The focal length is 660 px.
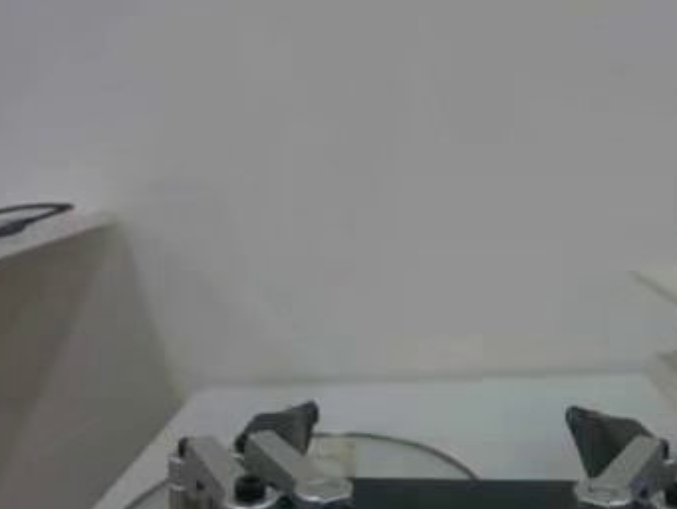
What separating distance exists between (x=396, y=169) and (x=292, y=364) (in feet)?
0.806

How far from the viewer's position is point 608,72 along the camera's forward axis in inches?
24.90

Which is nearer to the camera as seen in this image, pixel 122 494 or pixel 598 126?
pixel 122 494

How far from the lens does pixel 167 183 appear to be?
0.728 meters

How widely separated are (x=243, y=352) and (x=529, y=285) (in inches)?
12.83

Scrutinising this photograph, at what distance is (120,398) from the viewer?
0.785 meters

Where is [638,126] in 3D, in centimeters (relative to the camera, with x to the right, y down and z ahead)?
(30.8, -13.1, 63.7)

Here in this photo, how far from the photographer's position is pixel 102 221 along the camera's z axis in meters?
0.713

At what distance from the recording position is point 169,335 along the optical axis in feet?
2.496

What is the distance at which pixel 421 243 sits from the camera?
695 millimetres

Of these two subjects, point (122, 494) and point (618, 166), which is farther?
point (618, 166)

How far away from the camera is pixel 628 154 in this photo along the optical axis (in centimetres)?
64.3

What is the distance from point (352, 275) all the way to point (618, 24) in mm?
376

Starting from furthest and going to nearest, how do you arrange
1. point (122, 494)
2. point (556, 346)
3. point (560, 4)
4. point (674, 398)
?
point (556, 346), point (560, 4), point (122, 494), point (674, 398)

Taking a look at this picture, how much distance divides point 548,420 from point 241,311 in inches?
13.79

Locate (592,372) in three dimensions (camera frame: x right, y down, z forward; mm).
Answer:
(275, 128, 676)

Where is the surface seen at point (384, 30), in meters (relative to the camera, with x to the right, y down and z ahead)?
(0.048, -0.226, 0.661)

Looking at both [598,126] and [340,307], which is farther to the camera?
[340,307]

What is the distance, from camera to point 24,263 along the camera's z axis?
2.516 ft

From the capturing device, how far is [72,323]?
2.543 ft

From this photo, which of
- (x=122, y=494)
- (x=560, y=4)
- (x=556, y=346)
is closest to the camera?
(x=122, y=494)

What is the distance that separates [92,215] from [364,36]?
336 mm

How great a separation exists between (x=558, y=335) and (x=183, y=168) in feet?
1.449
